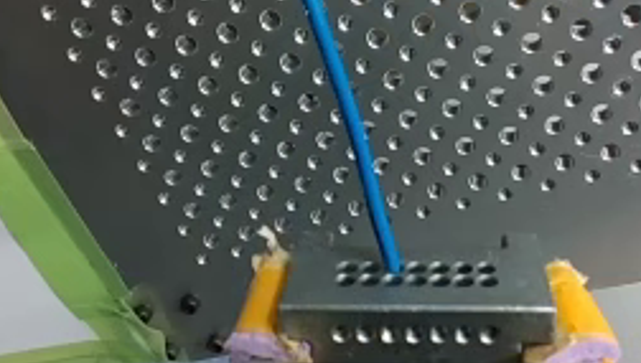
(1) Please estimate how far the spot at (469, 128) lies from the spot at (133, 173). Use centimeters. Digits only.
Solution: 16.3
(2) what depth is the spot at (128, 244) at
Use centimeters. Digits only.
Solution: 40.9
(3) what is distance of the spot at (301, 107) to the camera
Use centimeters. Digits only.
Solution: 34.1
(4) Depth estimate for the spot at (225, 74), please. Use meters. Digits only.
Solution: 0.339
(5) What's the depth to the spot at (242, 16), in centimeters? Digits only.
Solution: 32.1
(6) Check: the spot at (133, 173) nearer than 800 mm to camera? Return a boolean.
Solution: True
